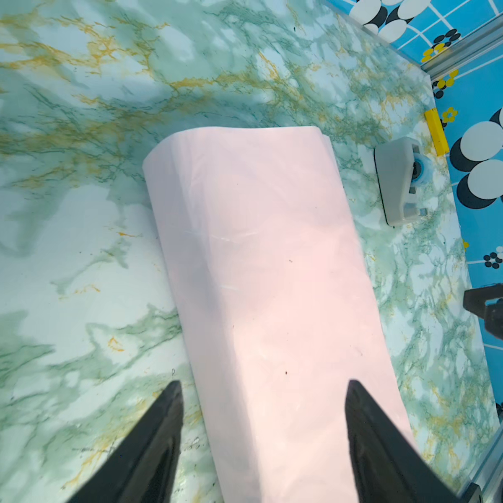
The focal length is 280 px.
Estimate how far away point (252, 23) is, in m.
0.331
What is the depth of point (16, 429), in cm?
15.9
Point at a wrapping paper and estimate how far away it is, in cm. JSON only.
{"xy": [272, 283], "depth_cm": 19.0}
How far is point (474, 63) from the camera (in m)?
0.633
